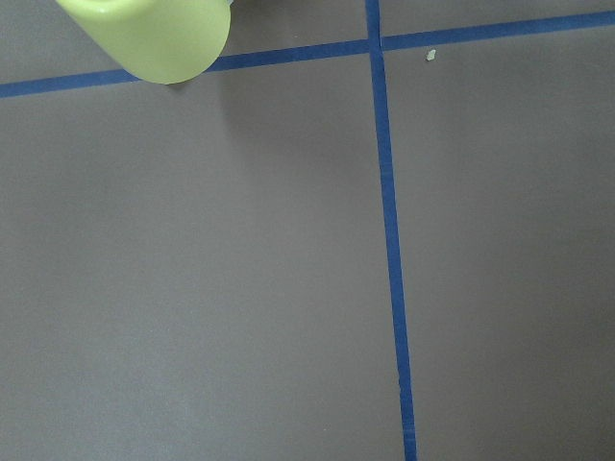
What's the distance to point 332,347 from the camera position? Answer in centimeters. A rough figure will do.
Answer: 35 cm
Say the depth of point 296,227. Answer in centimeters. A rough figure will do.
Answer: 34 cm
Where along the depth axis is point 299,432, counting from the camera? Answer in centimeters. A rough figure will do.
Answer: 36 cm
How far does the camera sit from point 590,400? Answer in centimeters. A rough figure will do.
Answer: 35 cm
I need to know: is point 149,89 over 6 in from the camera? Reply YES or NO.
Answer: YES
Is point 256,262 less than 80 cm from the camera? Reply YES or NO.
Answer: YES
